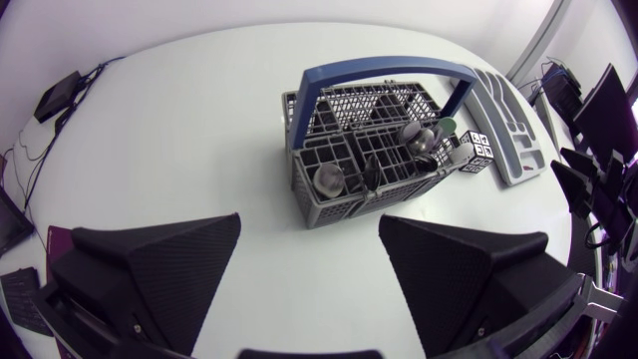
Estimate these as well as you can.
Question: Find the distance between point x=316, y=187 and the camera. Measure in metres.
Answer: It's roughly 0.218 m from the lens.

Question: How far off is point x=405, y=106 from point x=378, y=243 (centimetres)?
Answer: Straight line: 20.3 cm.

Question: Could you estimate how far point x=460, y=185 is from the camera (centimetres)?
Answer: That's 36.6 cm.

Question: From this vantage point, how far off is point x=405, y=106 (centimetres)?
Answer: Its depth is about 29.3 cm.

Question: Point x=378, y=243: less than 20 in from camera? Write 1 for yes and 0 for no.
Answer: 1

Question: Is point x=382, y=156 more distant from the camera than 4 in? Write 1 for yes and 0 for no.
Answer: 1

